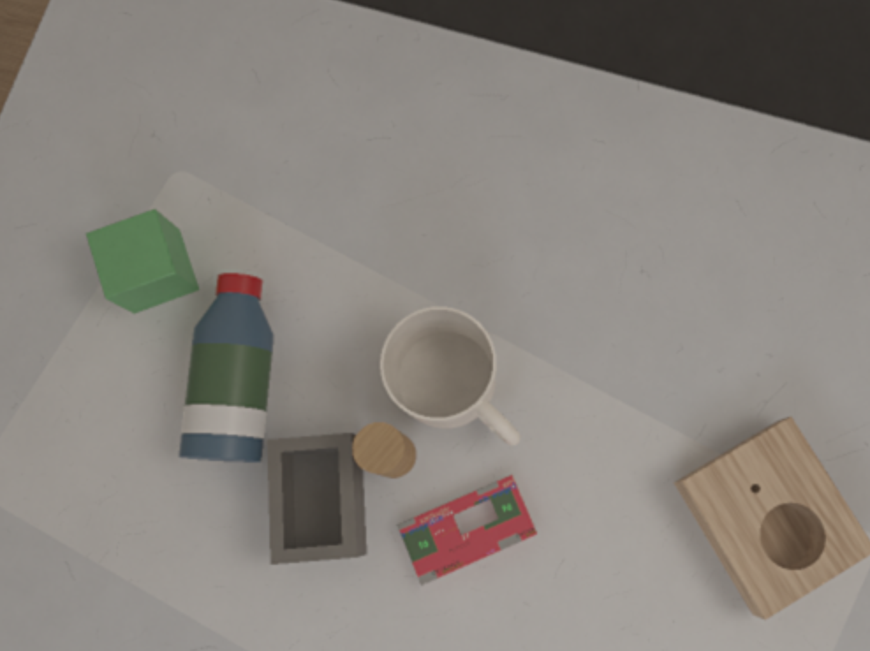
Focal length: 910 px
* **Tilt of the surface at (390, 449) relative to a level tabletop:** 0 degrees
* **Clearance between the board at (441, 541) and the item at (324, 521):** 2.2 centimetres
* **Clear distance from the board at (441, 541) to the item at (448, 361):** 2.6 centimetres
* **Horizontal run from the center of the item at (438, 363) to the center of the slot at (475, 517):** 9.6 centimetres
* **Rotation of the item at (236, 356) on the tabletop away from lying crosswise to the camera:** 86 degrees
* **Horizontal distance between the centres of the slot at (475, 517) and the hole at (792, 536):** 20.3 centimetres
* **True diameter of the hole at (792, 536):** 4.2 centimetres
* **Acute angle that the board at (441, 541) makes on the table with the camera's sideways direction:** 22 degrees
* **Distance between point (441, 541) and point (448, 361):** 12.1 centimetres
